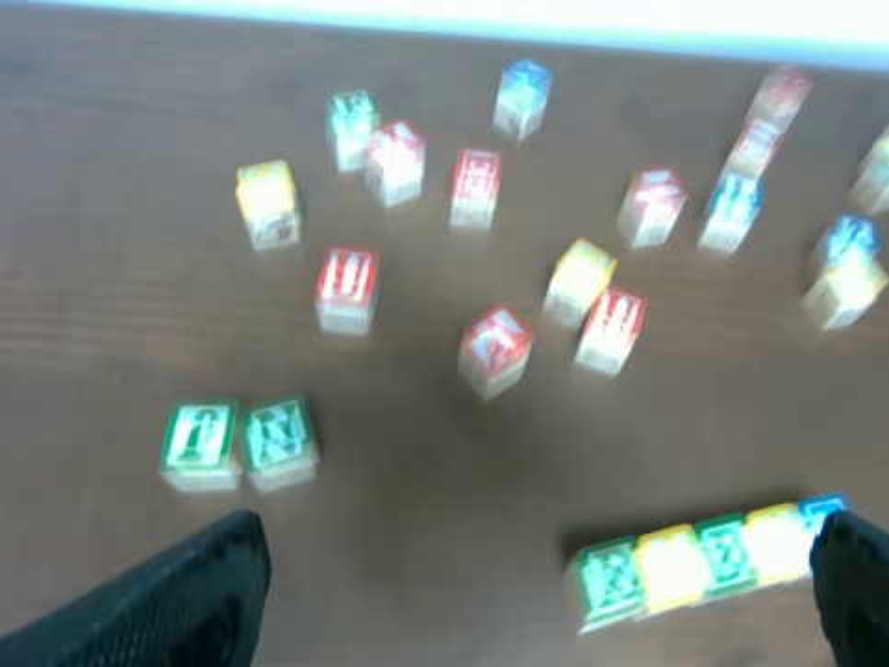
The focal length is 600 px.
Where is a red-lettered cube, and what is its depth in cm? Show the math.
Pixel: (349, 293)
Opposite edges: (344, 331), (350, 248)
Size in pixels = √((350 − 344)² + (331 − 248)²) = 83 px
True size ≈ 5.0 cm
Distance = focal length × true size ÷ size in pixels = 600 × 5.0 ÷ 83 = 36.1 cm
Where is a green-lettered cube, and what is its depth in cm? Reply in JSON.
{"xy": [278, 432], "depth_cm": 30.0}
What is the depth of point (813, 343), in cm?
42.7
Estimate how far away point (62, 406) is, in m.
0.32
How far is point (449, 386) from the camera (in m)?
0.36
